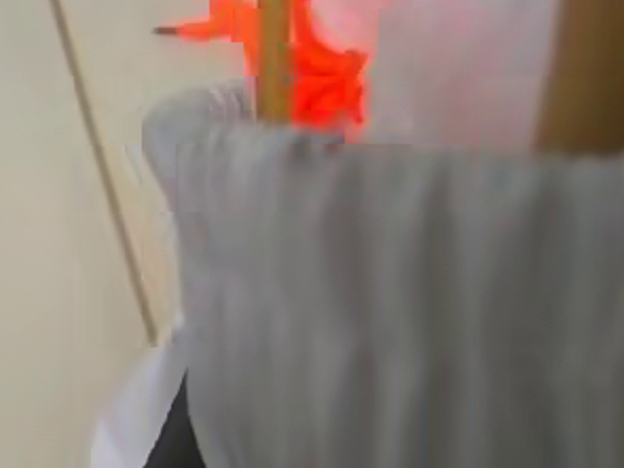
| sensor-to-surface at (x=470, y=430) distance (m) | 0.073 |
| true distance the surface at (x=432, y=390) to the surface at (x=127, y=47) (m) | 0.202 |
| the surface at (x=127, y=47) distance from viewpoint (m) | 0.252 |
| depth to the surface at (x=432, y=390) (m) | 0.074 |
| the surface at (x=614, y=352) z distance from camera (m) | 0.086 |
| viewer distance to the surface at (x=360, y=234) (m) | 0.078 |
